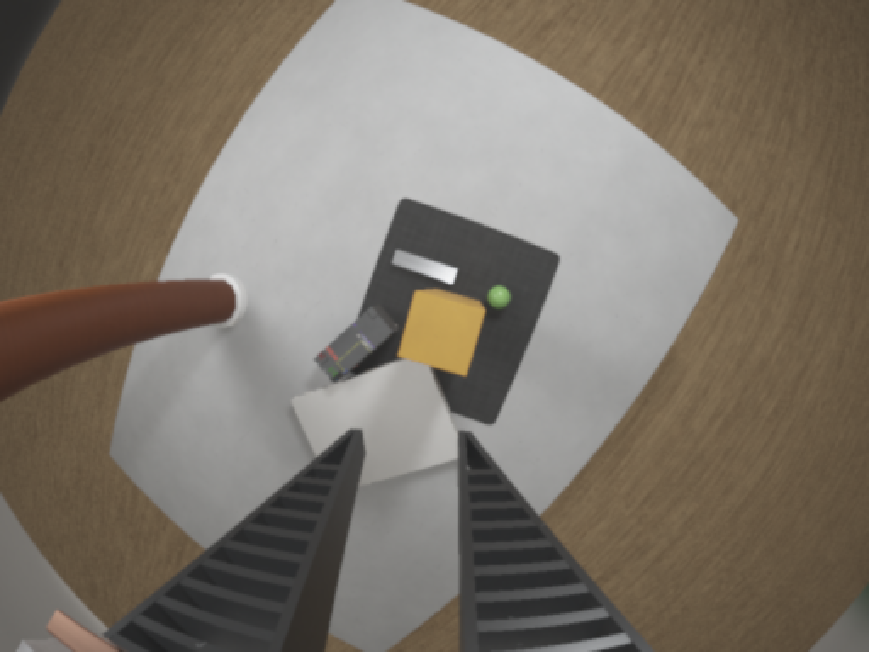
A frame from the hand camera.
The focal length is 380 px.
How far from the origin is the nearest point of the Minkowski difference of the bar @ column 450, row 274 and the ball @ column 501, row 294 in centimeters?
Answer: 5 centimetres
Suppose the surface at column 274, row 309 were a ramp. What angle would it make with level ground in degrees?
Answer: 0 deg
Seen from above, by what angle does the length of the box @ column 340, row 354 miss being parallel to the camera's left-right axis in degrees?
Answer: 40 deg
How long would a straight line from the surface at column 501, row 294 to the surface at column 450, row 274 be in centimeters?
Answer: 8 centimetres
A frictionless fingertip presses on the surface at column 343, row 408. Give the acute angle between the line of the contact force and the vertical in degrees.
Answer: 0 deg
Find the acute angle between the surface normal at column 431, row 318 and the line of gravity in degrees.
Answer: 0 deg
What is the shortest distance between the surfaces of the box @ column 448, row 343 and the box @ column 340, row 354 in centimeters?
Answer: 4 centimetres
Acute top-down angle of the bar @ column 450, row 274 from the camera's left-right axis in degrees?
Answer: 19 deg
